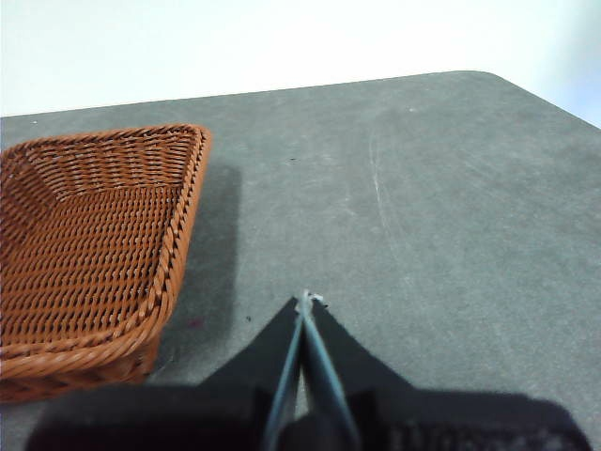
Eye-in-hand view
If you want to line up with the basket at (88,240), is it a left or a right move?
Left
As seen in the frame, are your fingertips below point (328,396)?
No
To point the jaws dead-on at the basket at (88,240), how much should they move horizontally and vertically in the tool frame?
183 mm to the left and 69 mm down
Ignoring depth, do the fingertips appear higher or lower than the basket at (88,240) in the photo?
Lower
